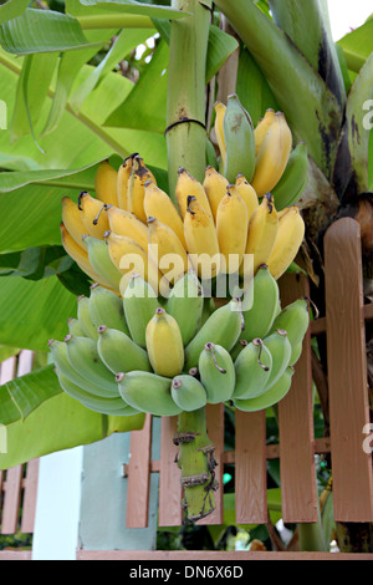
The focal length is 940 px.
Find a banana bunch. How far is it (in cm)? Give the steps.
Pixel: (178, 347)
Edge pixels: (51, 355), (302, 340)
Span in the image = √((302 − 51)² + (355 − 340)²) = 251 px
Real span ≈ 31.3 cm
Depth = focal length × real span / span in the image = 940 × 31.3 / 251 = 117.2 cm
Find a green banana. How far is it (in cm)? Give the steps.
Pixel: (238, 141)
Edge pixels: (234, 93), (234, 182)
Span in the image = 182 − 93 = 89 px
Real span ≈ 12.0 cm
Depth = focal length × real span / span in the image = 940 × 12.0 / 89 = 126.7 cm
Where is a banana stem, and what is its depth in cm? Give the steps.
Pixel: (195, 466)
Edge pixels: (193, 411), (199, 518)
Span in the image = √((199 − 193)² + (518 − 411)²) = 107 px
Real span ≈ 13.1 cm
Depth = focal length × real span / span in the image = 940 × 13.1 / 107 = 115.1 cm
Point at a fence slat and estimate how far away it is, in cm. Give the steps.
Pixel: (299, 426)
Edge pixels: (294, 274), (299, 520)
Span in the image = √((299 − 294)² + (520 − 274)²) = 246 px
Real span ≈ 41.1 cm
Depth = focal length × real span / span in the image = 940 × 41.1 / 246 = 157.0 cm
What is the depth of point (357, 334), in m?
1.552
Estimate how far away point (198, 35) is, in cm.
134.3
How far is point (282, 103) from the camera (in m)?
1.605
